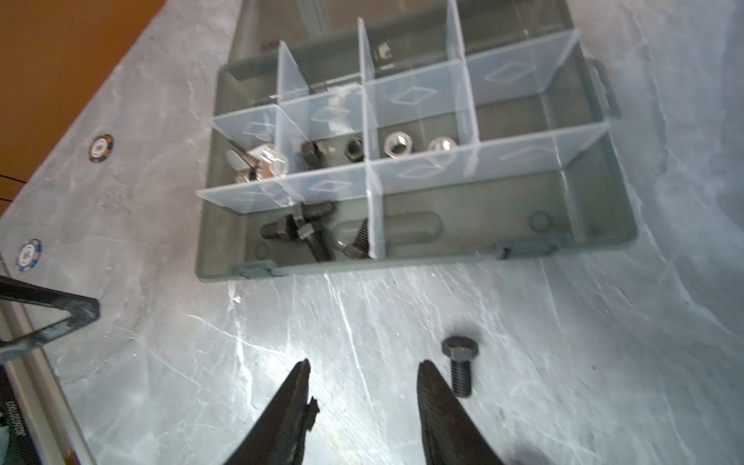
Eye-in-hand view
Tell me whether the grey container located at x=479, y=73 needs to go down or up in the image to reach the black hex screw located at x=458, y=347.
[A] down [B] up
[A]
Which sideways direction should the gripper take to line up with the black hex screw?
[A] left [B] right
[B]
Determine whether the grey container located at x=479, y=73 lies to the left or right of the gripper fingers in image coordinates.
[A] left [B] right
[B]
